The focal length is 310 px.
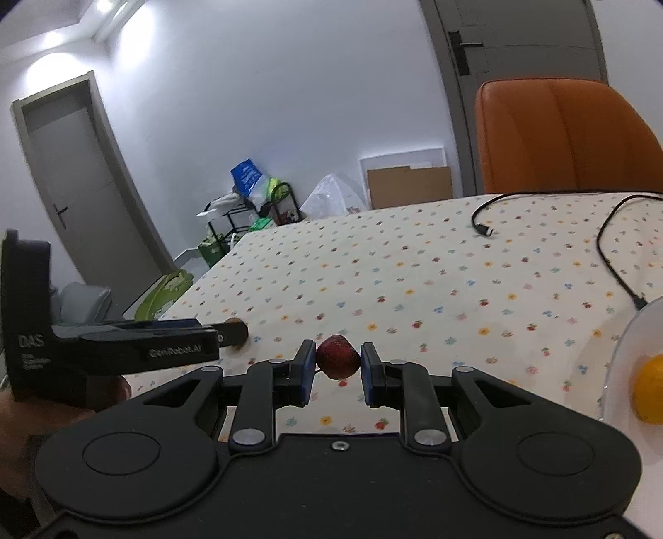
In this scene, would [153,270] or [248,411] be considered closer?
[248,411]

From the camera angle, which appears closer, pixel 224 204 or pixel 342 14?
pixel 342 14

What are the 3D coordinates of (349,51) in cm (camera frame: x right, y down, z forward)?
(4.8, -112.3, 126.7)

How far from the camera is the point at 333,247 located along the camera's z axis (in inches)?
15.23

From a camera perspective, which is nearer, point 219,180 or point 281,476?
point 281,476

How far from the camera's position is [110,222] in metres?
2.047

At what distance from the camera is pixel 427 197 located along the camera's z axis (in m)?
1.528

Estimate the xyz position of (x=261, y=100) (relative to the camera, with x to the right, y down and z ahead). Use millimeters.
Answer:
(-460, -1015, 1567)

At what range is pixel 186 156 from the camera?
6.455 ft

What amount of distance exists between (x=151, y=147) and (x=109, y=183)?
0.496 metres

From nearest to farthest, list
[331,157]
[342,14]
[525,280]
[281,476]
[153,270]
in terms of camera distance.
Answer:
[281,476] → [525,280] → [342,14] → [331,157] → [153,270]

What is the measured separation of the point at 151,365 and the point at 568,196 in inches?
18.63

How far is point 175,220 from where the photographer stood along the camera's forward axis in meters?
2.391

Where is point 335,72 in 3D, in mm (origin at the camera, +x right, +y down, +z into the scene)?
(-26, -1044, 1360)

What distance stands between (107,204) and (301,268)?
101.85 inches

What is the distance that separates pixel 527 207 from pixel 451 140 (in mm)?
1253

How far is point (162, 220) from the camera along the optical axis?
7.848 ft

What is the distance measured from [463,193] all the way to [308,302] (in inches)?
57.11

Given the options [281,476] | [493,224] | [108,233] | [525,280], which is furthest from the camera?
[108,233]

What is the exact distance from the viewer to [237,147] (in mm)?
1808

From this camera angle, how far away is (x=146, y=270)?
2.390 m

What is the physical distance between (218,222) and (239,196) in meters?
0.342

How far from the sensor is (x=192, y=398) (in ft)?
0.229
